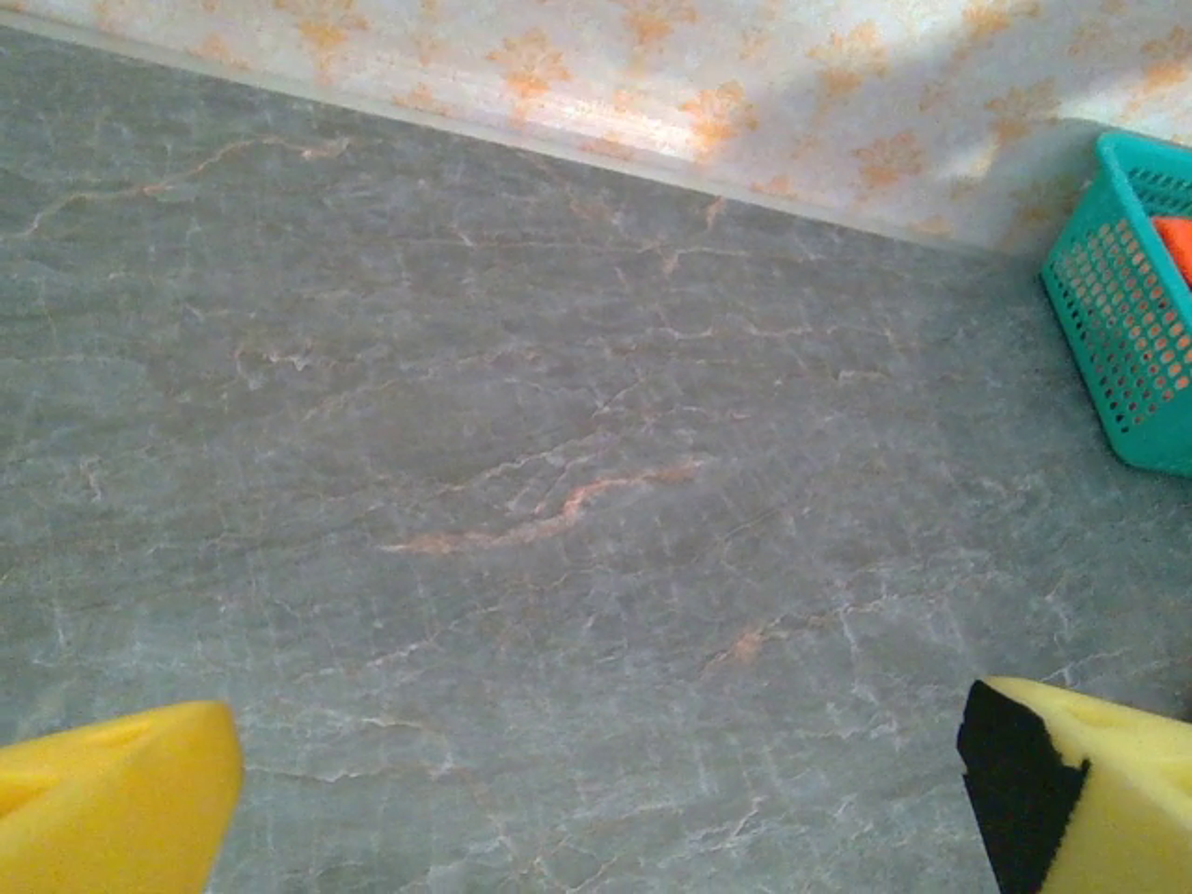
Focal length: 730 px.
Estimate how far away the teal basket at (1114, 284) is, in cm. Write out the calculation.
True span ≈ 23.3 cm
Opposite edges: (1116, 133), (1116, 451)
Apparent span = 451 − 133 = 318 px
Distance from the camera = focal length × true span ÷ apparent span = 730 × 23.3 ÷ 318 = 53.5 cm
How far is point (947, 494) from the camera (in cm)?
45.5
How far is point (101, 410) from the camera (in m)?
0.346
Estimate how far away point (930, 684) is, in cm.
38.4
